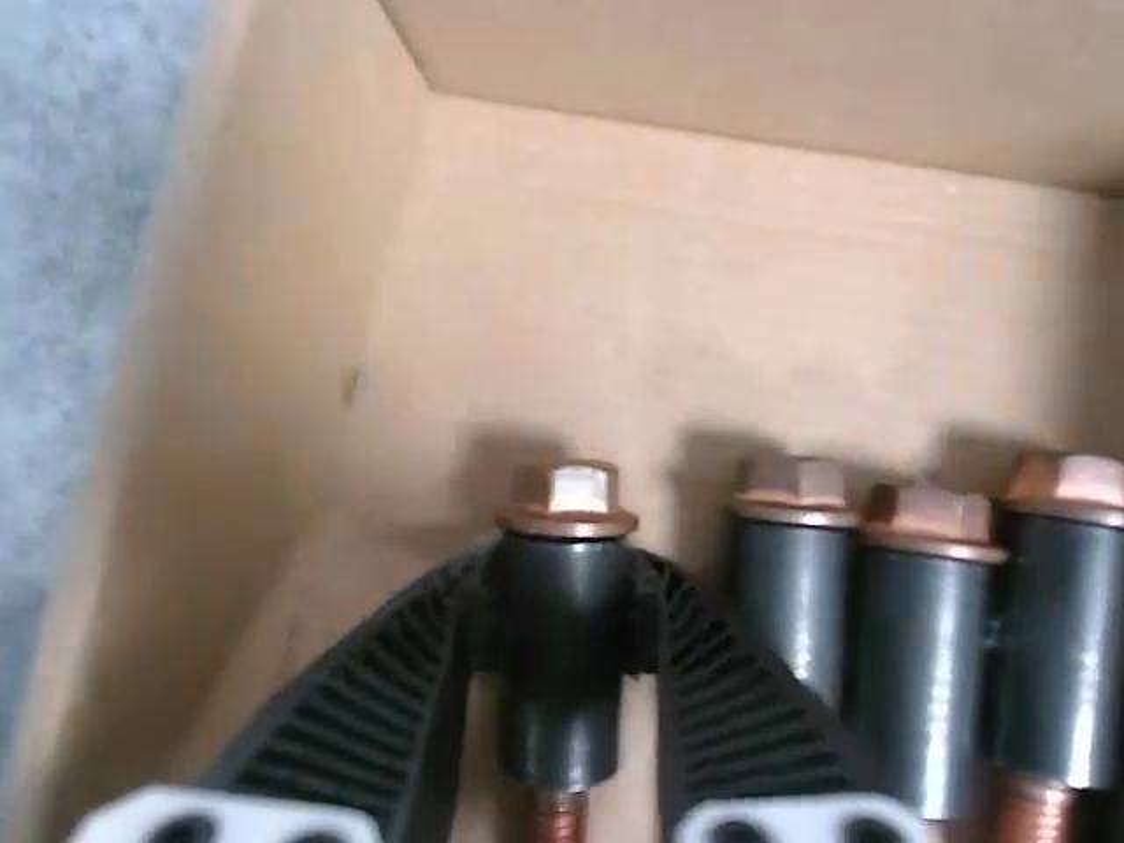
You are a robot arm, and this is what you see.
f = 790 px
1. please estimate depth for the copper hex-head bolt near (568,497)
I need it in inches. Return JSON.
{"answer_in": 4.1}
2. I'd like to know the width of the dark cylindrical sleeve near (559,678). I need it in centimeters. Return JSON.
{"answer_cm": 1.7}
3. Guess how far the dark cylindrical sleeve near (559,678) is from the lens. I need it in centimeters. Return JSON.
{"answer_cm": 10.3}
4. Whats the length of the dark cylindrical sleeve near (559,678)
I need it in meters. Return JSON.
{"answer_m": 0.032}
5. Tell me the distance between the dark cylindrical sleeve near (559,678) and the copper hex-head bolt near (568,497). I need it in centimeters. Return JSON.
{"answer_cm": 2.3}
